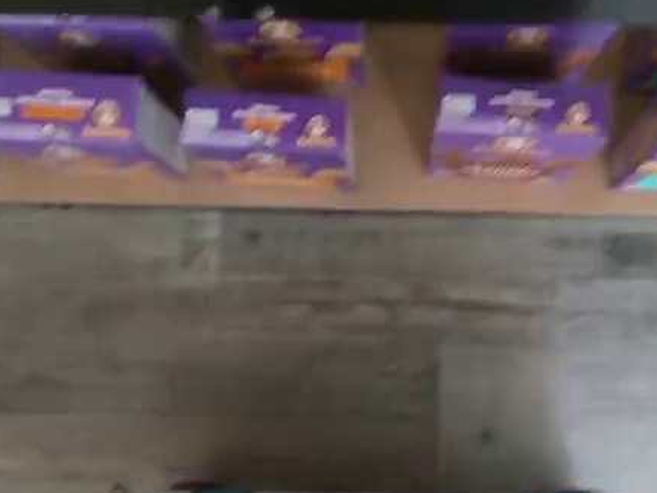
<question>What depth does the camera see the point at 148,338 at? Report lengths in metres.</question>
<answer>Its depth is about 1.029 metres.</answer>
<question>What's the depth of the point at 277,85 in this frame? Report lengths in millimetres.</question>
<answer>I'd say 964 millimetres.</answer>
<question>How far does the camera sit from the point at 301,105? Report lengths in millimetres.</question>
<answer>The depth is 755 millimetres.</answer>
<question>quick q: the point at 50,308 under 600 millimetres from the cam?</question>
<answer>No.</answer>
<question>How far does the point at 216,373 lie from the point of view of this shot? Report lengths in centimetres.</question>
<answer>Roughly 101.9 centimetres from the viewpoint.</answer>
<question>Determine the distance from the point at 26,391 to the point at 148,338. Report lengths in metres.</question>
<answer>About 0.147 metres.</answer>
